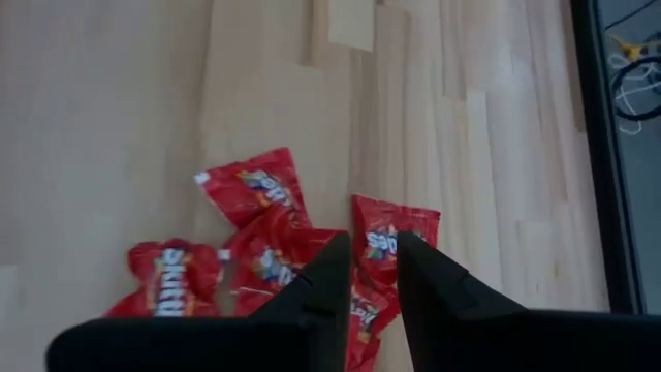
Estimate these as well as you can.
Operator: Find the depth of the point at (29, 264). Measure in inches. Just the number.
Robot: 7.7
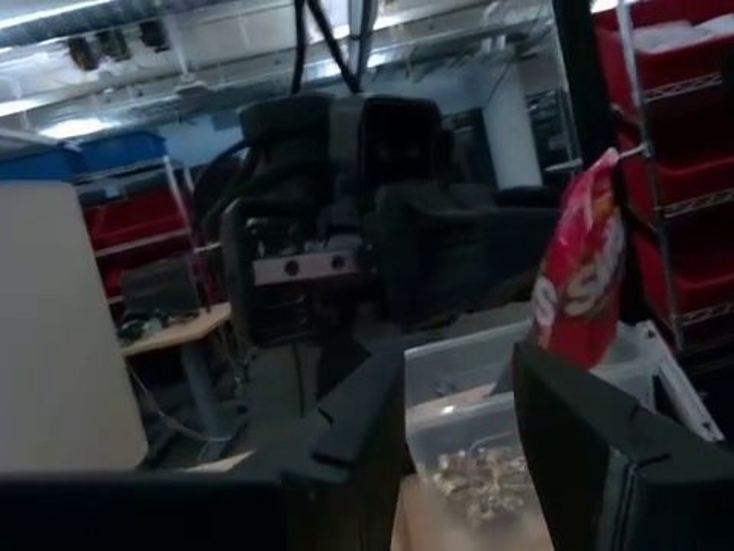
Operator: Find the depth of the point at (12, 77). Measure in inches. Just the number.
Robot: 163.3
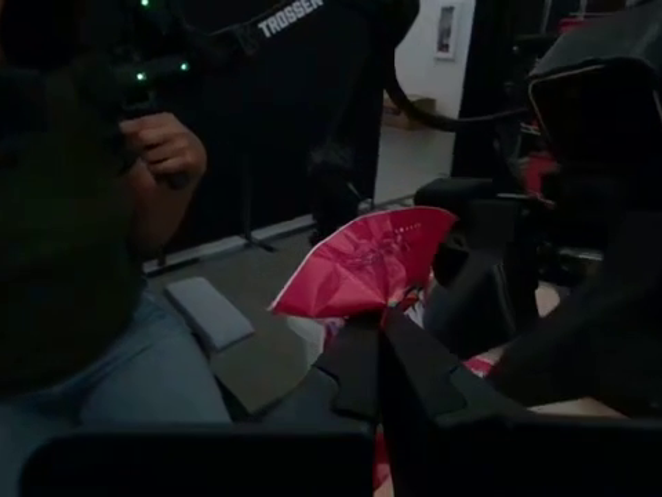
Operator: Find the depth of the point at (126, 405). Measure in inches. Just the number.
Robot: 27.2
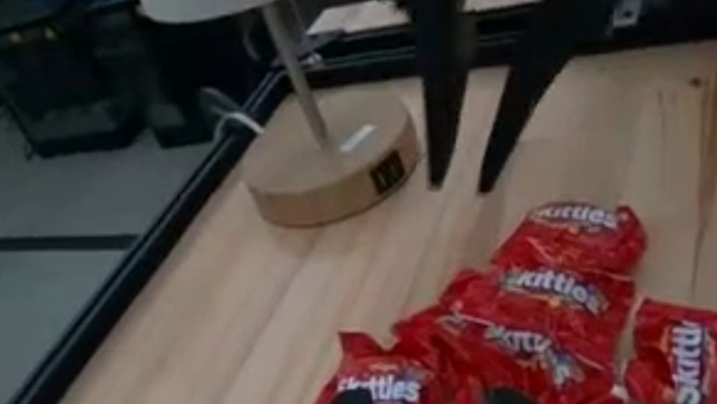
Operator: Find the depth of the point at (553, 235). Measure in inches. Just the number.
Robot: 18.8
